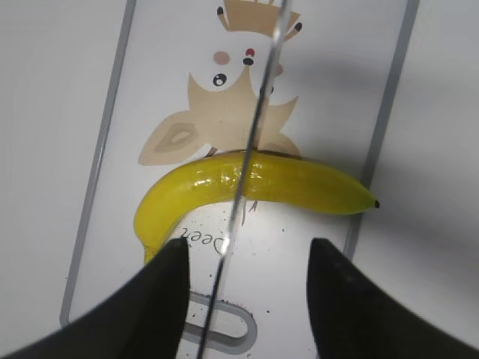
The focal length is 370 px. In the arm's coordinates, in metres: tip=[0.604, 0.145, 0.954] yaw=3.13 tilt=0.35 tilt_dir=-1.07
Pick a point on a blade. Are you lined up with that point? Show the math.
Blade: at (283, 16)
Spot straight below the gripper: (278, 200)
Gap right in the picture: about -0.003 m
Gap up in the picture: about 0.134 m
Picture right, in the arm's axes = (cos(yaw), sin(yaw)) = (cos(3.13), sin(3.13)) = (-1.000, 0.012)
Picture up, in the arm's axes = (-sin(yaw), cos(yaw)) = (-0.012, -1.000)
Move = gap right * picture right + gap up * picture up = -0.003 * (-1.000, 0.012) + 0.134 * (-0.012, -1.000) = (0.001, -0.134) m
New position = tip + move = (0.604, 0.145) + (0.001, -0.134) = (0.605, 0.011) m
Distance to move = sqrt(0.001^2 + (-0.134)^2) = 0.134 m
Lined up (within 0.02 m)? 0.134 >= 0.02, so no
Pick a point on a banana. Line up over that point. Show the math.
Banana: at (313, 186)
Spot straight below the gripper: (278, 200)
Gap right in the picture: about 0.023 m
Gap up in the picture: about 0.010 m
Picture right, in the arm's axes = (cos(yaw), sin(yaw)) = (cos(3.13), sin(3.13)) = (-1.000, 0.012)
Picture up, in the arm's axes = (-sin(yaw), cos(yaw)) = (-0.012, -1.000)
Move = gap right * picture right + gap up * picture up = 0.023 * (-1.000, 0.012) + 0.010 * (-0.012, -1.000) = (-0.023, -0.010) m
New position = tip + move = (0.604, 0.145) + (-0.023, -0.010) = (0.581, 0.135) m
Distance to move = sqrt((-0.023)^2 + (-0.010)^2) = 0.025 m
Lined up to begin with (within 0.02 m)? 0.025 >= 0.02, so no
